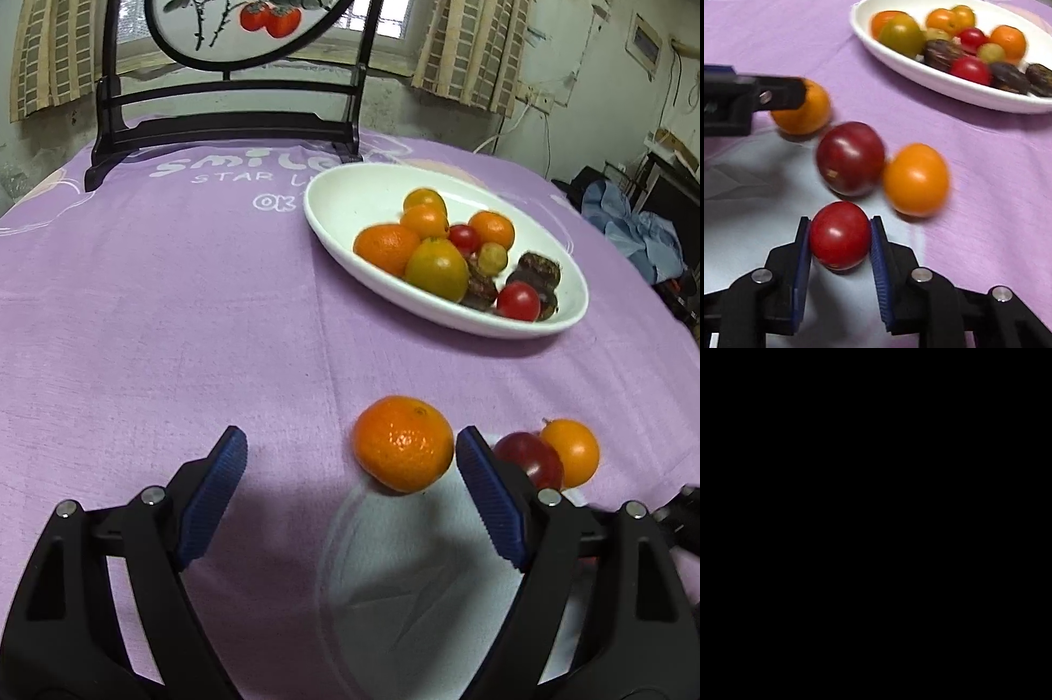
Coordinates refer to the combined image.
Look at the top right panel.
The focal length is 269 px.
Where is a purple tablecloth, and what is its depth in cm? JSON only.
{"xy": [1042, 221], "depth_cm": 12.7}
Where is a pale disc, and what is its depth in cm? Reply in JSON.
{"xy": [707, 221], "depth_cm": 14.0}
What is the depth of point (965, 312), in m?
0.064
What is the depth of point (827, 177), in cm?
13.8
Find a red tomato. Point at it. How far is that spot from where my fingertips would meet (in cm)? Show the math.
Where the fingertips would meet: at (844, 231), depth: about 12.9 cm
Red tomato: at (840, 240), depth: about 10.3 cm
Ahead = object depth - fingertip depth = 10.3 - 12.9 = -2.6 cm
Right of the fingertips: about -0.2 cm
Down from the fingertips: about -0.4 cm
Total distance = sqrt(ahead^2 + right^2 + down^2) = sqrt((-2.6)^2 + (-0.2)^2 + (-0.4)^2) = 2.6 cm
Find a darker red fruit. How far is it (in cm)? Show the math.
Pixel: (850, 158)
Opposite edges: (816, 149), (884, 168)
Apparent size = sqrt((884 - 816)^2 + (168 - 149)^2) = 71 px
True size: about 3.7 cm
Depth = focal length * true size / apparent size = 269 * 3.7 / 71 = 14.0 cm
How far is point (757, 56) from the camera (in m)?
0.257
